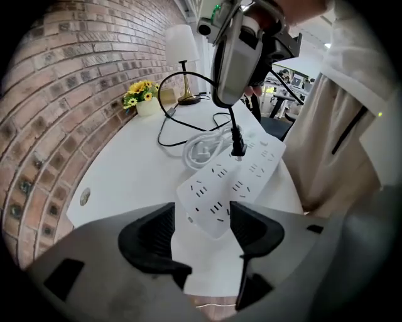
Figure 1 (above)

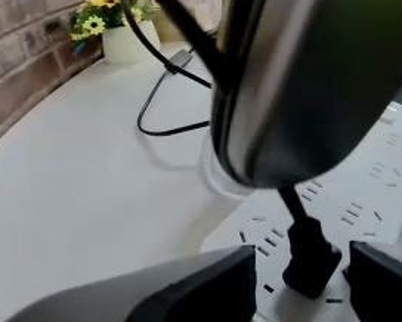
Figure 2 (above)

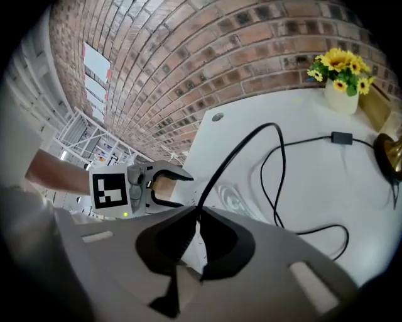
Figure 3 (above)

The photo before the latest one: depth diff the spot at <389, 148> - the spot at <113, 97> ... -242 millimetres.
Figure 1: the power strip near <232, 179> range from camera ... 131 millimetres.
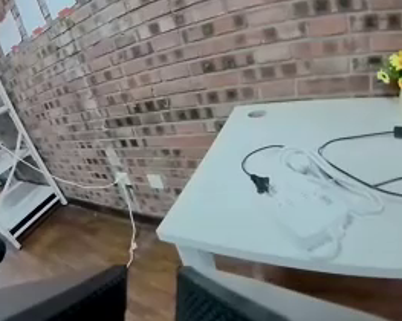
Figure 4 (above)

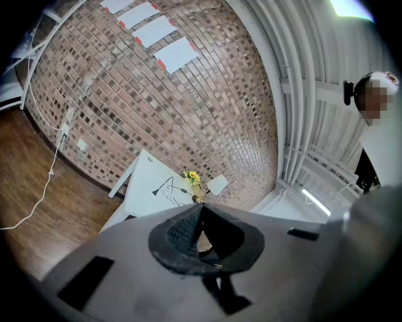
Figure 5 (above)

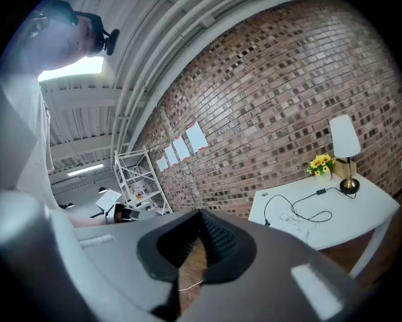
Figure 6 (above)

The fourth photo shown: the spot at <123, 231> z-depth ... 1480 millimetres.
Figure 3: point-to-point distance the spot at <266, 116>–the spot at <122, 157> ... 3037 millimetres.
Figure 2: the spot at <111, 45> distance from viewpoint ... 472 millimetres.
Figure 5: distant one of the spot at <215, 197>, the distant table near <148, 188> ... The spot at <215, 197>.
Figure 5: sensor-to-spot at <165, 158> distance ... 921 millimetres.
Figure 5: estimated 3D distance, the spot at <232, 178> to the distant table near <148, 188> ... 1346 millimetres.
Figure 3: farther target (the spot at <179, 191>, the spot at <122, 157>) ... The spot at <122, 157>.
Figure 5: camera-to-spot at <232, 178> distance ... 1542 millimetres.
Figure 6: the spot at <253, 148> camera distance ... 781 millimetres.
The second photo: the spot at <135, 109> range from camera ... 322 millimetres.
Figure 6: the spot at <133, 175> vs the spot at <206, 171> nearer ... The spot at <206, 171>.
